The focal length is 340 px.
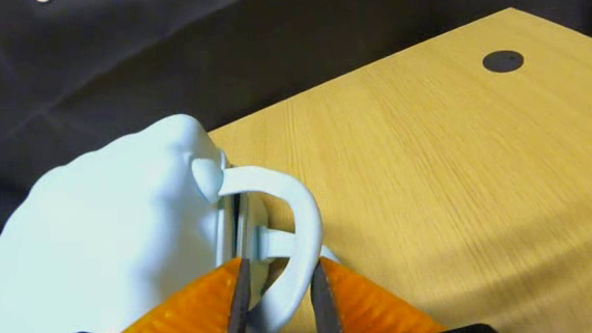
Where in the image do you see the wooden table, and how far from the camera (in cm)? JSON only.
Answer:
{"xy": [500, 179], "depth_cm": 24.2}

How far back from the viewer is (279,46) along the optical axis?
0.420 m

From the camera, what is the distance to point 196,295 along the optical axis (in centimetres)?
11.5

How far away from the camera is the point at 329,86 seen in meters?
0.462

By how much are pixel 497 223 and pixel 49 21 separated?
2.031 ft

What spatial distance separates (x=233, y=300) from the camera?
114 millimetres

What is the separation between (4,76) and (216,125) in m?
0.417

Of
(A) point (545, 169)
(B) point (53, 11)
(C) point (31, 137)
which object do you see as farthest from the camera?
(C) point (31, 137)

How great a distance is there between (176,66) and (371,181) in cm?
32.0

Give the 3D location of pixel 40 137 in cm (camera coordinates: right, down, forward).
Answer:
(-47.5, -4.2, 47.9)

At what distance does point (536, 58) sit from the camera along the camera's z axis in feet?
1.030

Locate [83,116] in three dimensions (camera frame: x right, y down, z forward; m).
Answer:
(-0.355, -0.082, 0.461)

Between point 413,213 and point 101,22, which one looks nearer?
point 413,213

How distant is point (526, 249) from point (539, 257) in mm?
14

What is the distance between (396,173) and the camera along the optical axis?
0.298 meters

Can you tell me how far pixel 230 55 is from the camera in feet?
1.383

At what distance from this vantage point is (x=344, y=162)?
1.113 feet

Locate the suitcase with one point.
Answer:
(108,253)

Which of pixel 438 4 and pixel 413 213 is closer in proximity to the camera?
pixel 413 213
